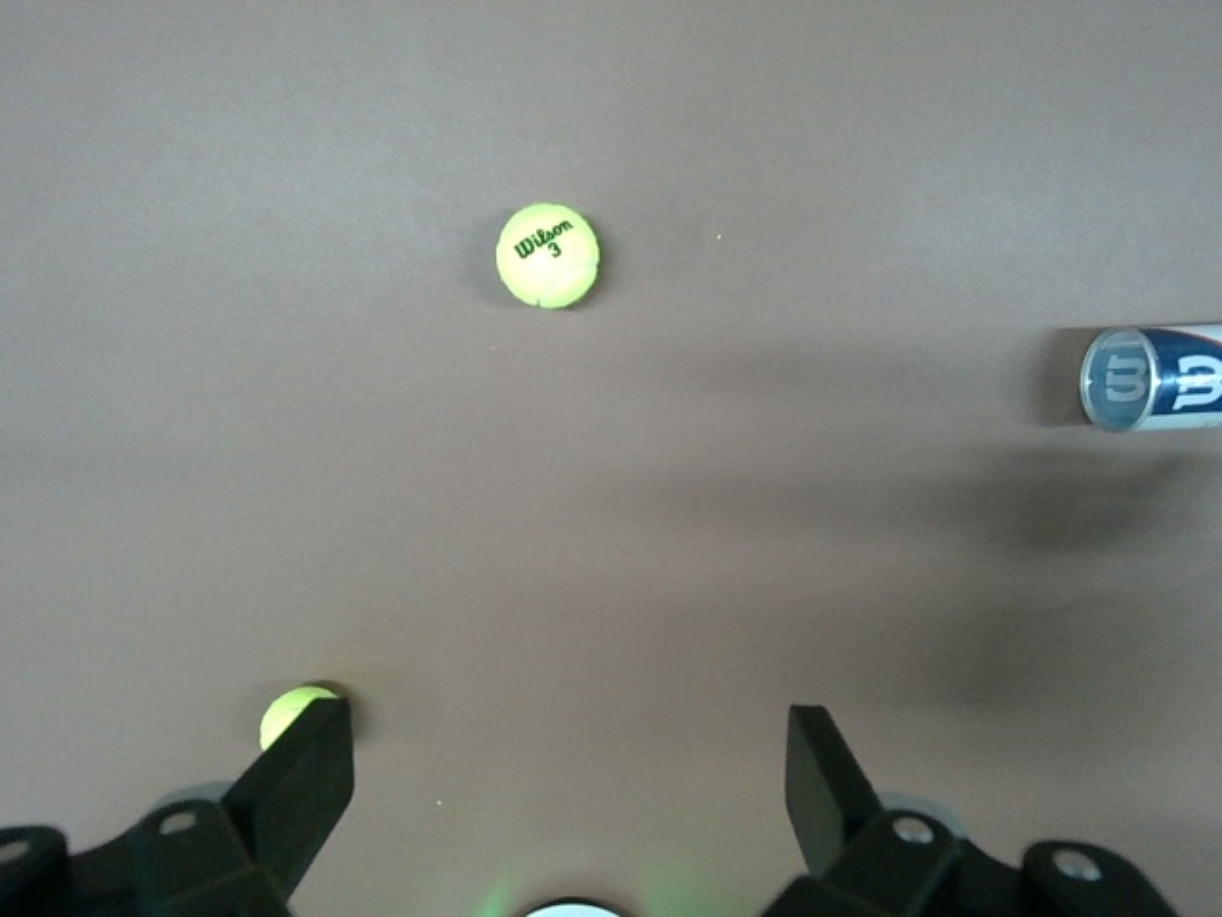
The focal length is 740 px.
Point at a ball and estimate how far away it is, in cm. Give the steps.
Pixel: (548, 247)
Endpoints: (547, 203), (547, 308)
Apparent span = 308 - 203 = 105 px
Real span ≈ 6.7 cm
Distance = focal length × real span / apparent span = 740 × 6.7 / 105 = 47.2 cm
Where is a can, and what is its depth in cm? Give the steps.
Pixel: (1148, 377)
Endpoints: (1149, 327), (1152, 428)
Apparent span = √((1152 - 1149)² + (428 - 327)²) = 101 px
Real span ≈ 7.3 cm
Distance = focal length × real span / apparent span = 740 × 7.3 / 101 = 53.5 cm
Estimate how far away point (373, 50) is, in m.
0.50
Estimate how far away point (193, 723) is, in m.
0.62
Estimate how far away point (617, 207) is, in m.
0.53
